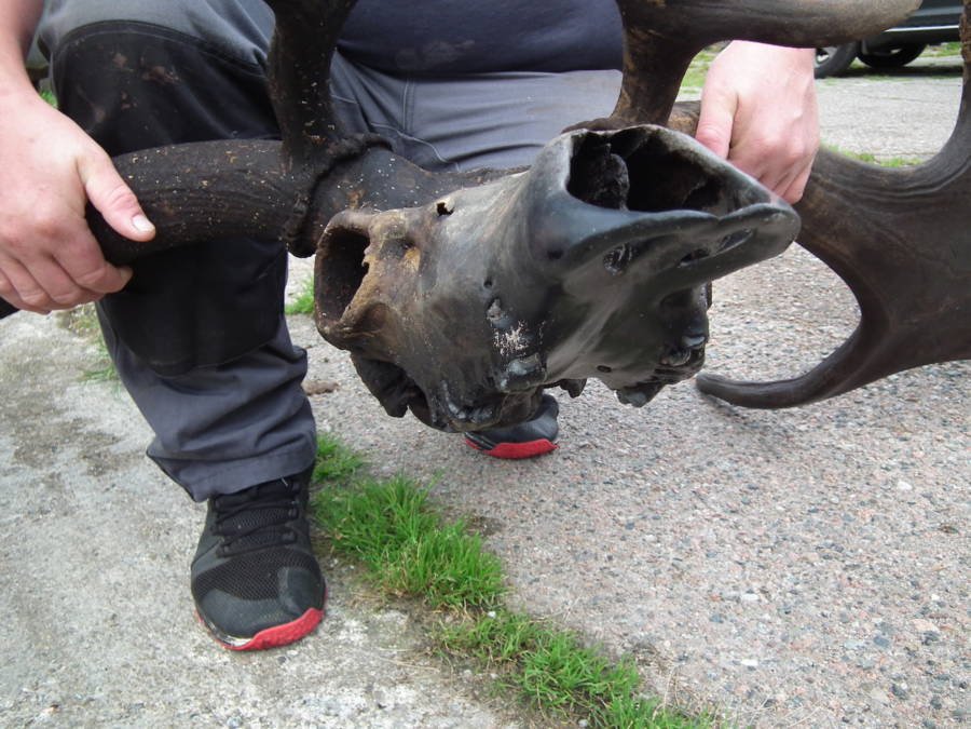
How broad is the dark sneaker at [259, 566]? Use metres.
Roughly 0.122 m
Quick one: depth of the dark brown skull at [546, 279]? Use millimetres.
Roughly 820 mm
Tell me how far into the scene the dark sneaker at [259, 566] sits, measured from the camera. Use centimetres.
Roughly 126.4 cm
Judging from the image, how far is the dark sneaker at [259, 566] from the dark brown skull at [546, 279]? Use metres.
Roughly 0.564 m
